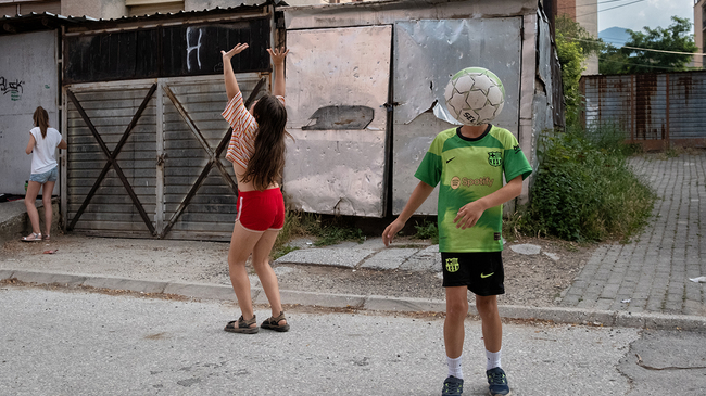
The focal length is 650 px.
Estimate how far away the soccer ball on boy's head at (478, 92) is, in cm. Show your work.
Edges: (444, 95), (504, 95)
Actual size ≈ 29.6 cm
Size in the image = 504 - 444 = 60 px
Depth = focal length · actual size / size in the image = 650 · 29.6 / 60 = 320.7 cm
